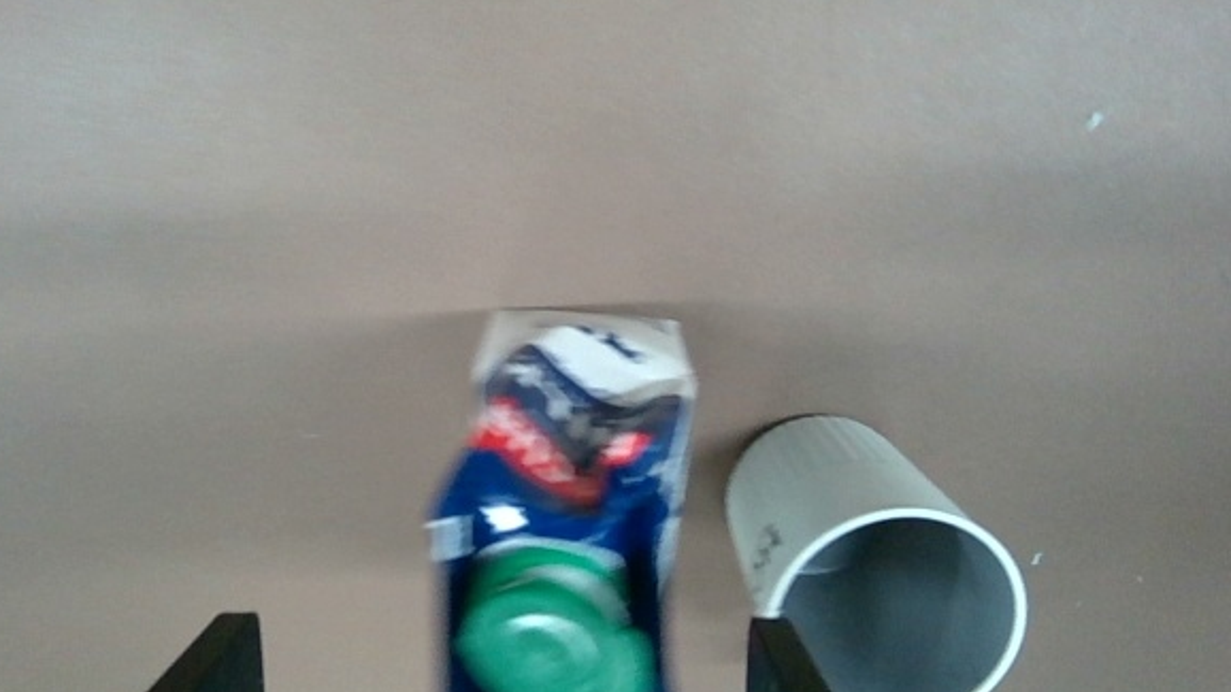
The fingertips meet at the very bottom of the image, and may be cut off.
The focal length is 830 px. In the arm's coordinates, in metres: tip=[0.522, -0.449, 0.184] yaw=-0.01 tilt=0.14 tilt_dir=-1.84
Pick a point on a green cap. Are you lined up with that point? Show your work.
Green cap: pixel (554, 631)
Going straight down, the gripper lands at: (504, 666)
Gap right in the picture ≈ 0.011 m
Gap up in the picture ≈ 0.012 m
Picture right, in the arm's axes = (cos(yaw), sin(yaw)) = (cos(-0.01), sin(-0.01)) = (1.000, -0.010)
Picture up, in the arm's axes = (-sin(yaw), cos(yaw)) = (0.010, 1.000)
Move = gap right * picture right + gap up * picture up = 0.011 * (1.000, -0.010) + 0.012 * (0.010, 1.000) = (0.011, 0.012) m
Goal = tip + move = (0.522, -0.449) + (0.011, 0.012) = (0.533, -0.437) m
Distance to move = sqrt(0.011^2 + 0.012^2) = 0.016 m
Lined up (within 0.02 m)? 0.016 < 0.02, so yes
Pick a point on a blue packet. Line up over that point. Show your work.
Blue packet: pixel (567, 582)
Going straight down, the gripper lands at: (504, 666)
Gap right in the picture ≈ 0.014 m
Gap up in the picture ≈ 0.019 m
Picture right, in the arm's axes = (cos(yaw), sin(yaw)) = (cos(-0.01), sin(-0.01)) = (1.000, -0.010)
Picture up, in the arm's axes = (-sin(yaw), cos(yaw)) = (0.010, 1.000)
Move = gap right * picture right + gap up * picture up = 0.014 * (1.000, -0.010) + 0.019 * (0.010, 1.000) = (0.014, 0.019) m
Goal = tip + move = (0.522, -0.449) + (0.014, 0.019) = (0.536, -0.430) m
Distance to move = sqrt(0.014^2 + 0.019^2) = 0.024 m
Already lined up (within 0.02 m)? 0.024 >= 0.02, so no
